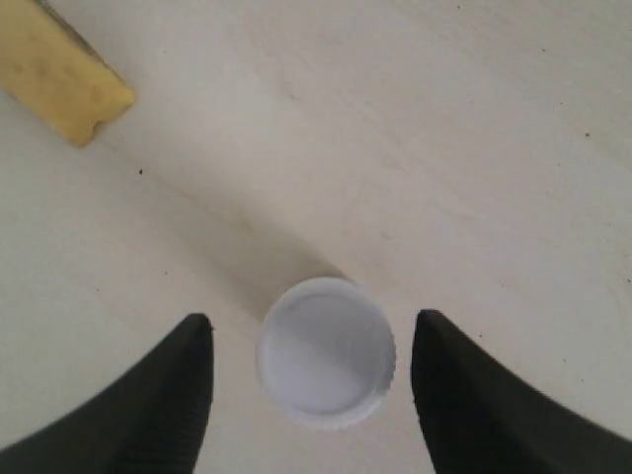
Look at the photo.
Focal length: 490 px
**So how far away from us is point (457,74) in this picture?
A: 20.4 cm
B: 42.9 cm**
A

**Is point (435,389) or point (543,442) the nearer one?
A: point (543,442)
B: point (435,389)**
A

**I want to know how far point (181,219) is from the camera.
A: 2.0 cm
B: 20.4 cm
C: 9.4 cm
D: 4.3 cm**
B

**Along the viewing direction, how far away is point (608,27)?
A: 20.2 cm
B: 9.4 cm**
A

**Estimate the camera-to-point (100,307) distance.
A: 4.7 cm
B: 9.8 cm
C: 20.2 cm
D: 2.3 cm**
C

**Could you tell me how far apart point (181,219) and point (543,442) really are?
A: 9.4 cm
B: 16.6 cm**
B

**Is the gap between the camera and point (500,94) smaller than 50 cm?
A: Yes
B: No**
A

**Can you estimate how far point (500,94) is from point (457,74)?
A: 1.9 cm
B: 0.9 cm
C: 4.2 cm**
A

